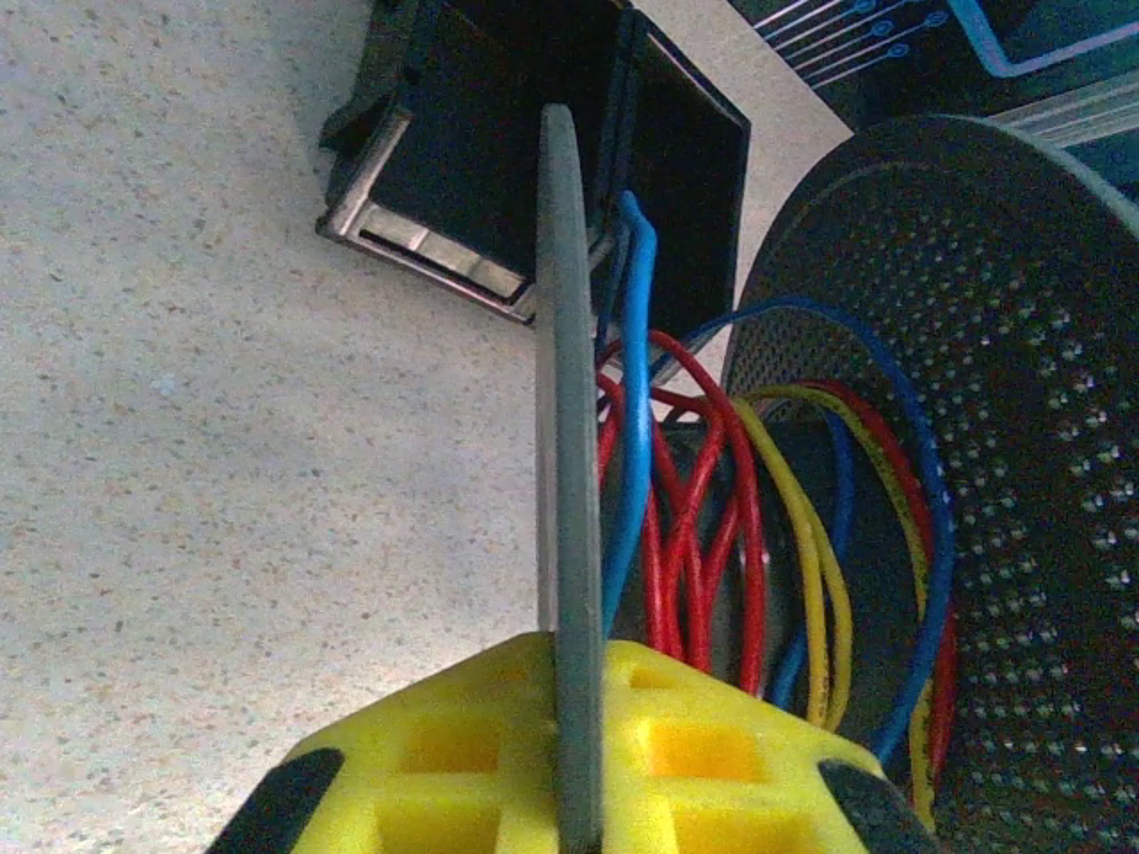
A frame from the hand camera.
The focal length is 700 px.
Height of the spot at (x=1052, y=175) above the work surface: 29.4 cm
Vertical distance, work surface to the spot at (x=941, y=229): 27.7 cm
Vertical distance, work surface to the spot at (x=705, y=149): 5.8 cm
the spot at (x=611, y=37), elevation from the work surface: 7.4 cm
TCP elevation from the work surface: 24.7 cm
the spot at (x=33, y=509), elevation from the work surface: 0.0 cm
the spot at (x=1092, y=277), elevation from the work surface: 29.8 cm
